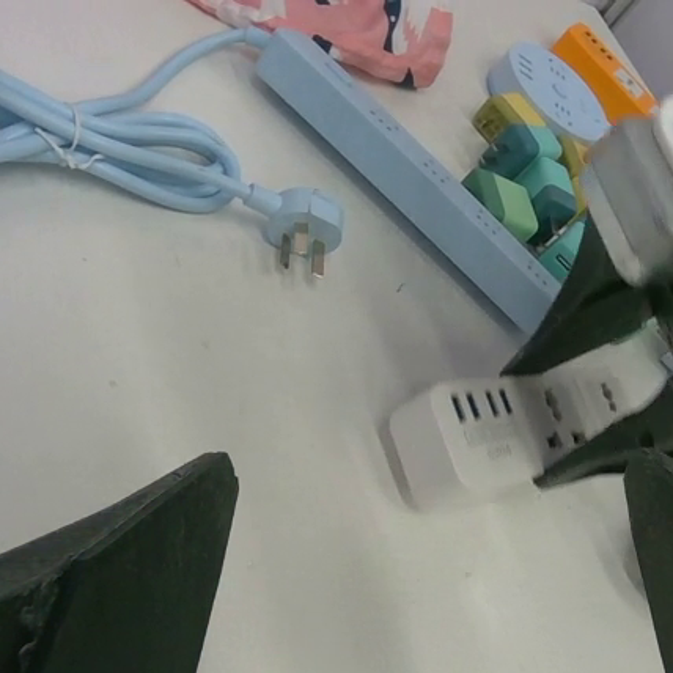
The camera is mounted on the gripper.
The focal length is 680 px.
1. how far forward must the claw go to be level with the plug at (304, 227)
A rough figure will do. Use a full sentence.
Along where the gripper points, the separation between its tips and the plug at (304, 227) is 0.18m.
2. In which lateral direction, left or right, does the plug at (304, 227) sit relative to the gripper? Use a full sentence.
Aligning the TCP with the plug at (304, 227) requires a shift to the left.
